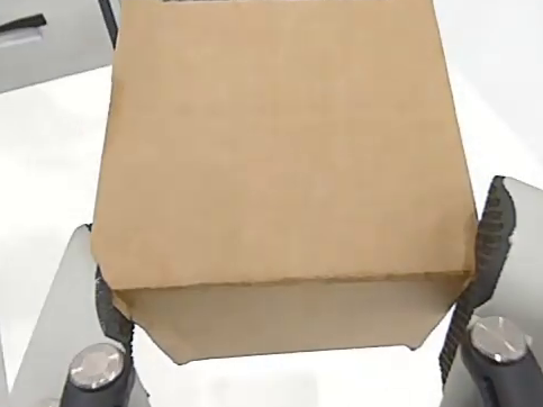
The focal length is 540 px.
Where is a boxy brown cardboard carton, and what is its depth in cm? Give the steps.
Pixel: (288, 196)
Endpoints: (100, 180), (467, 171)
Size in the image = √((467 − 100)² + (180 − 171)²) = 367 px
True size ≈ 8.2 cm
Distance from the camera = focal length × true size ÷ size in the image = 540 × 8.2 ÷ 367 = 12.1 cm
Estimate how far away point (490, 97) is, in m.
1.672
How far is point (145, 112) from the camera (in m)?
0.124
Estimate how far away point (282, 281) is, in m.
0.112
